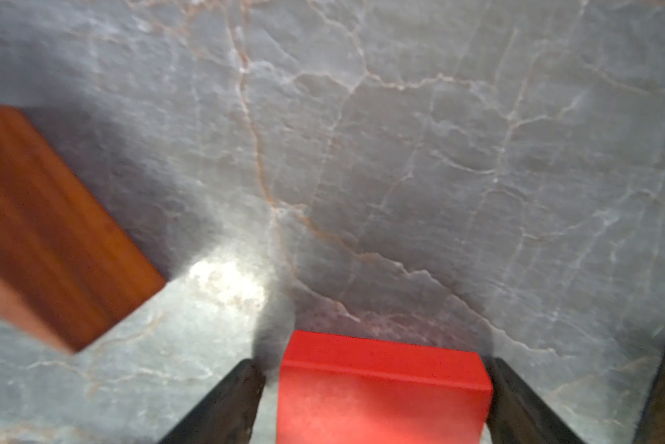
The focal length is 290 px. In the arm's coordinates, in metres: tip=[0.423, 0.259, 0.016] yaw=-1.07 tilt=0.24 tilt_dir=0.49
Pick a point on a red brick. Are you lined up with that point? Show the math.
Red brick: pixel (382, 401)
Where the gripper would land: (367, 381)
Gap right in the image ≈ 0.004 m
Gap up in the image ≈ 0.006 m (as if seen from straight overhead; perspective puts the point's pixel below the landing spot)
Image right, in the arm's axes = (cos(yaw), sin(yaw)) = (cos(-1.07), sin(-1.07)) = (0.480, -0.877)
Image up, in the arm's axes = (-sin(yaw), cos(yaw)) = (0.877, 0.480)
Move = gap right * image right + gap up * image up = 0.004 * (0.480, -0.877) + 0.006 * (0.877, 0.480) = (0.007, -0.001) m
New position = tip + move = (0.423, 0.259) + (0.007, -0.001) = (0.430, 0.258) m
Distance to move = sqrt(0.007^2 + (-0.001)^2) = 0.007 m
Lined up (within 0.02 m)? 0.007 < 0.02, so yes
